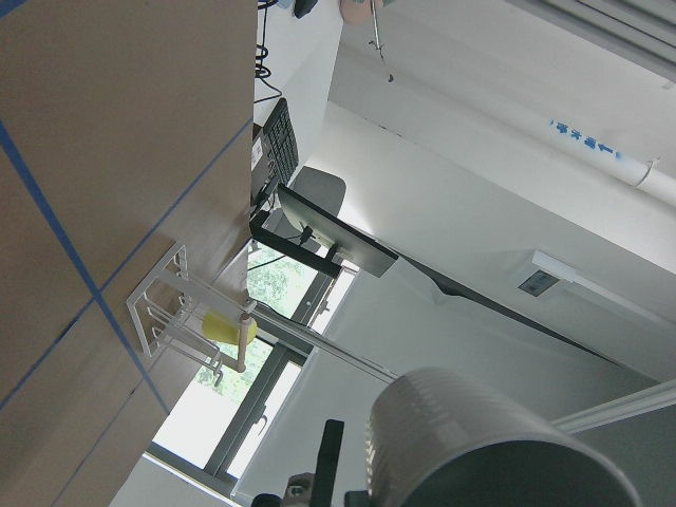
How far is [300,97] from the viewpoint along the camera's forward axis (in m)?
1.40

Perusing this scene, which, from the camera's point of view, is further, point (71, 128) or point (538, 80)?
point (538, 80)

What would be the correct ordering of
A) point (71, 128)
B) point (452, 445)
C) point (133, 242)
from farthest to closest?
point (133, 242)
point (71, 128)
point (452, 445)

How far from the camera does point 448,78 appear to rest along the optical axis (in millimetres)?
2480

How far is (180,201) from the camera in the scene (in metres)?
0.75

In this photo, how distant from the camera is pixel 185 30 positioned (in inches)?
21.49

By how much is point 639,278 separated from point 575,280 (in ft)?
0.96

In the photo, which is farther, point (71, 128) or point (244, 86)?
point (244, 86)

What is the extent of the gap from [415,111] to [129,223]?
2090mm

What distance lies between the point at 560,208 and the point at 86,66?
2.34m

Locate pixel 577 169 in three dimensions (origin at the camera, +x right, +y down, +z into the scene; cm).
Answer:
(121.7, -44.3, 250.2)

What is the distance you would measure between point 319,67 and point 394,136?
1062 millimetres

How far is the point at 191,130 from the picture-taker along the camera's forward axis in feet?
2.21

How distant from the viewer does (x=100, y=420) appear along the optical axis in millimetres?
881

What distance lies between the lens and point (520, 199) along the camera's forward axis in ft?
7.84

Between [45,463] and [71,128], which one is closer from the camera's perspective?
[71,128]

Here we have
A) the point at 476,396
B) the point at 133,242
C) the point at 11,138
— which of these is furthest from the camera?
the point at 133,242

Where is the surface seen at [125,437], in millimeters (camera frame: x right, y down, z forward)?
(-462, 393, 1062)

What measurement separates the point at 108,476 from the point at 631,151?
2.85 metres

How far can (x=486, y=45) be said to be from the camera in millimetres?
2606

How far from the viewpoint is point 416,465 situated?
0.18 metres

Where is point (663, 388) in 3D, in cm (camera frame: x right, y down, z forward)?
(60.8, 24.6, 91.3)

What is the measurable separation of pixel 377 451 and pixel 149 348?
0.82m
